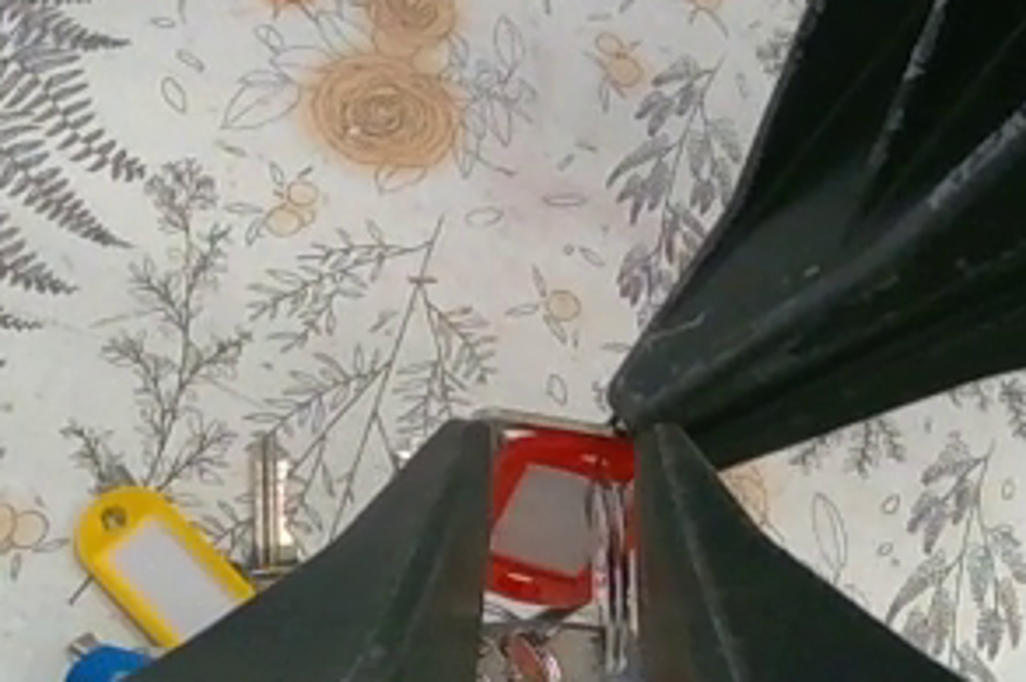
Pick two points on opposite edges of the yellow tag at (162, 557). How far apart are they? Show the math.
Real span ≈ 2.4 cm
Opposite edges: (116, 604), (195, 525)
Apparent span = √((195 − 116)² + (604 − 525)²) = 112 px
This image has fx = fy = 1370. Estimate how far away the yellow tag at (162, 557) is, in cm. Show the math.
Depth = focal length × real span ÷ apparent span = 1370 × 2.4 ÷ 112 = 29.4 cm
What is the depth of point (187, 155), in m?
0.361
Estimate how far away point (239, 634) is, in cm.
8.8
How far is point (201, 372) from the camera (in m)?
0.329
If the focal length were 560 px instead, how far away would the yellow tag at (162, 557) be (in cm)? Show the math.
Depth = focal length × real span ÷ apparent span = 560 × 2.4 ÷ 112 = 12.0 cm
